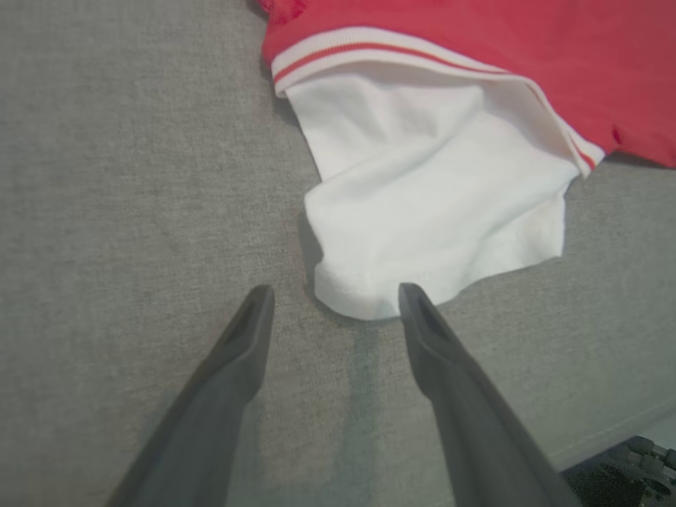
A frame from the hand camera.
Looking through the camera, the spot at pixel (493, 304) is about 14.3 cm away.
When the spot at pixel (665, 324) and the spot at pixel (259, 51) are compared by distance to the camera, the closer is the spot at pixel (259, 51).
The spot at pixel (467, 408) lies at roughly 6.6 cm from the camera.
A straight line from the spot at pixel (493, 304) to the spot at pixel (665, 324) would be 10.9 cm long.
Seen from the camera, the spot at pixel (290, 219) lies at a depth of 12.8 cm.
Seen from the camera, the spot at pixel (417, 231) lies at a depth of 13.1 cm.
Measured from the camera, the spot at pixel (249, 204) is 12.6 cm away.
